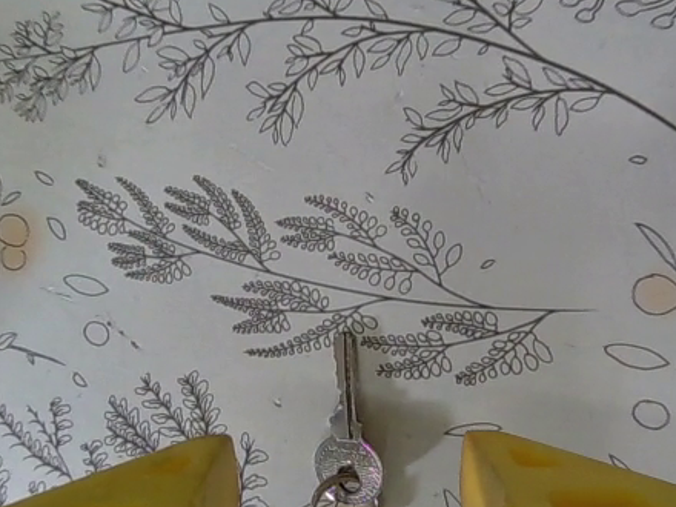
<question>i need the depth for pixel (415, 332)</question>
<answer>About 12.2 centimetres</answer>
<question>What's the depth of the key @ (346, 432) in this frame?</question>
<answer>About 12.5 centimetres</answer>
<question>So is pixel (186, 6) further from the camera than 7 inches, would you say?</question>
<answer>No</answer>
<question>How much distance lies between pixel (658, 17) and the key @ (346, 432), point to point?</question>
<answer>About 10.1 centimetres</answer>
